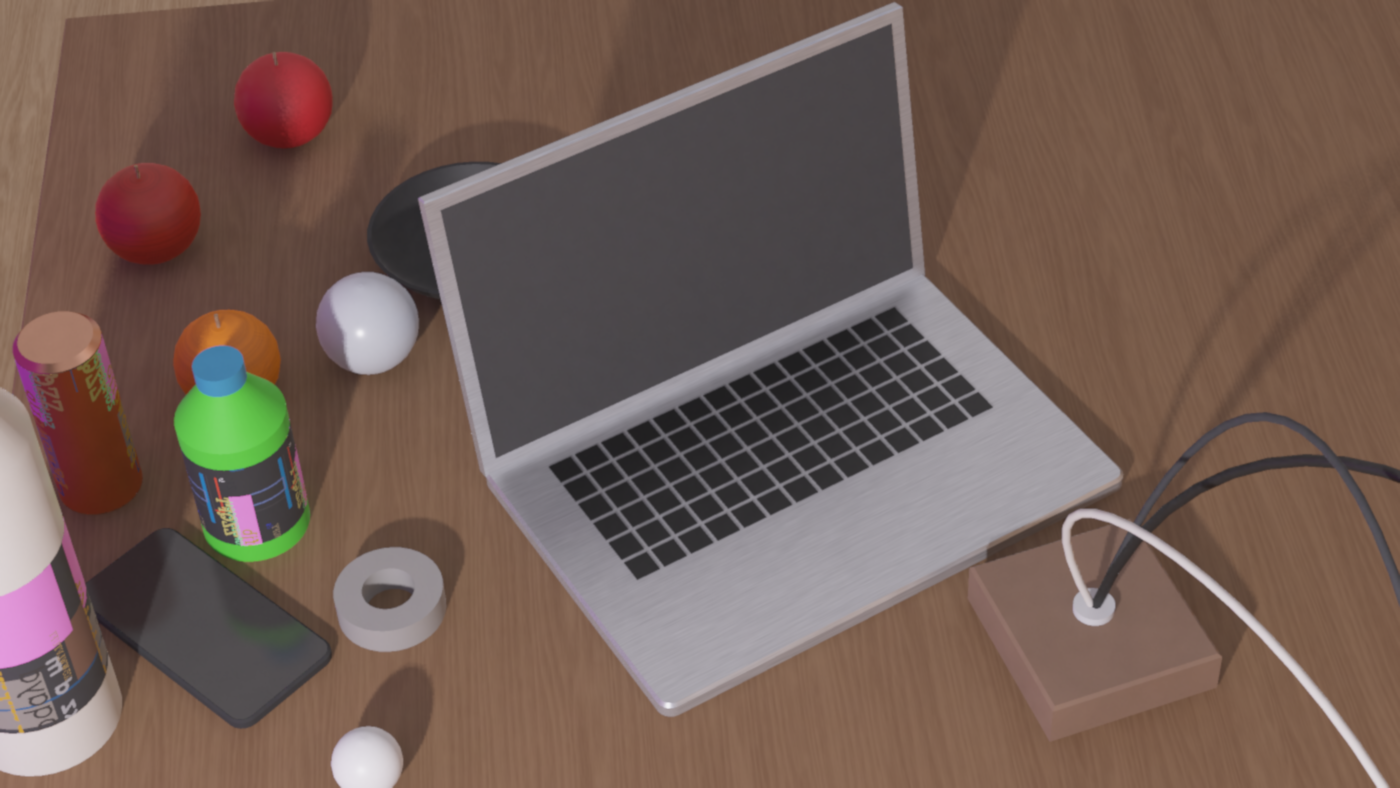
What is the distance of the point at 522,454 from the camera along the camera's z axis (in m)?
1.583

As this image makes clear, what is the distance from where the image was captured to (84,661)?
55.39 inches

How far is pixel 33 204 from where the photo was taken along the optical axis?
2.759 meters

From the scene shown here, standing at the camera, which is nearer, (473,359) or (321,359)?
(473,359)

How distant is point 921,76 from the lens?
1.857 m

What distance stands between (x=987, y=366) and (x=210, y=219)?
22.22 inches

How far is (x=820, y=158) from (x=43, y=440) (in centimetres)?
51.4

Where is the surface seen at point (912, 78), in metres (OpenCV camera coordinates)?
(0.157, -0.234, 1.856)

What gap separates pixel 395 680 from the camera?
1478 millimetres

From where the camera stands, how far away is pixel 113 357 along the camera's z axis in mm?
1680

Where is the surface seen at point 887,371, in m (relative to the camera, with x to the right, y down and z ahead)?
(0.121, -0.015, 1.623)

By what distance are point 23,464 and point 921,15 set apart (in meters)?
0.865

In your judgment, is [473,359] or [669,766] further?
[473,359]

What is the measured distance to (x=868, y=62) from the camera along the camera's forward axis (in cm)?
157.3

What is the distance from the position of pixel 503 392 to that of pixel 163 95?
485mm

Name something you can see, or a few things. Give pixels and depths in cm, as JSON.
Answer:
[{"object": "can", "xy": [78, 412], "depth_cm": 151.2}, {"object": "ball", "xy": [367, 759], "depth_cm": 139.3}]

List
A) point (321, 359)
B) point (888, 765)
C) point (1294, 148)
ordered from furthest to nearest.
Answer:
point (1294, 148) → point (321, 359) → point (888, 765)

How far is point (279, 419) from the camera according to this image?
4.903 feet
